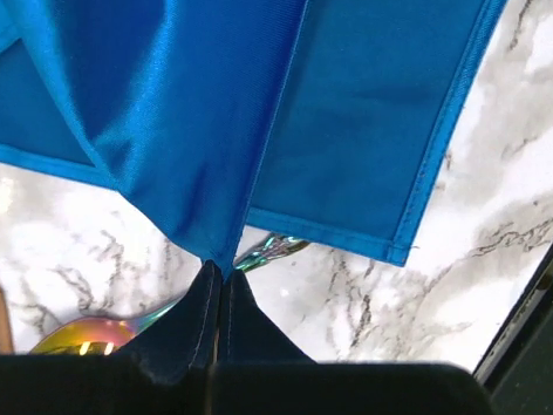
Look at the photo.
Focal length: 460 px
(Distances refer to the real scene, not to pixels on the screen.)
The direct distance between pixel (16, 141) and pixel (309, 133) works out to 12cm.
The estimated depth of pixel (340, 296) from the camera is 22cm.
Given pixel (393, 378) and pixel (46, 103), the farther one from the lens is pixel (46, 103).
